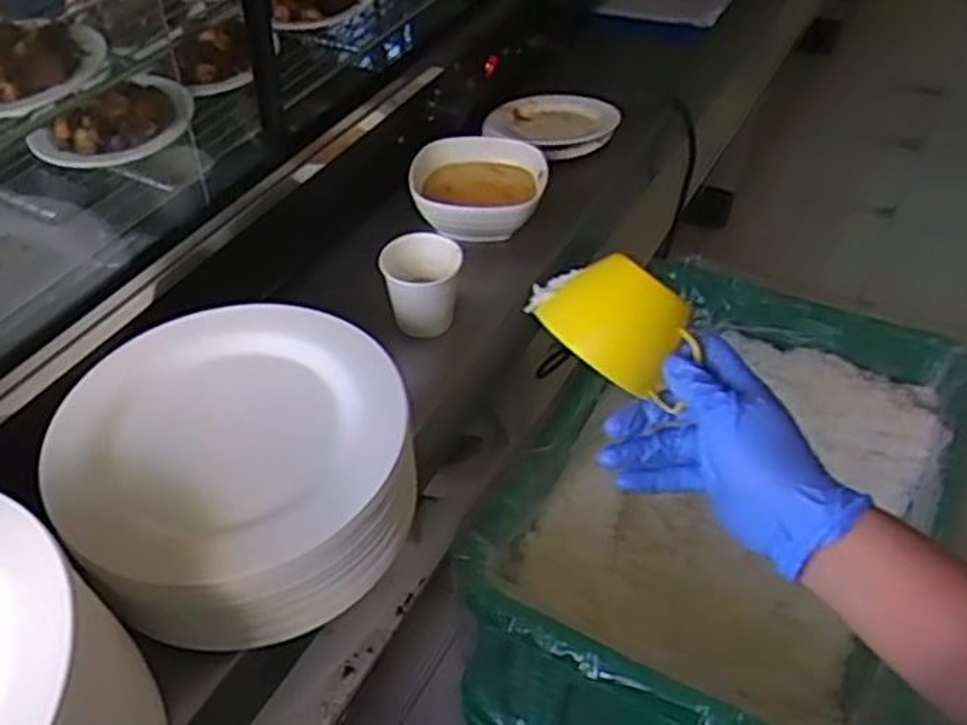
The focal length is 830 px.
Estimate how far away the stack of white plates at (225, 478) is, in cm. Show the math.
Opposite edges: (36, 473), (417, 473)
Physical size ≈ 27.4 cm
Size in the image = 417 - 36 = 381 px
Distance from the camera = focal length * physical size / size in the image = 830 * 27.4 / 381 = 59.7 cm
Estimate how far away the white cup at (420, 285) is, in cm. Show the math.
Opposite edges: (420, 231), (420, 338)
Physical size ≈ 9.5 cm
Size in the image = 338 - 231 = 107 px
Distance from the camera = focal length * physical size / size in the image = 830 * 9.5 / 107 = 73.7 cm
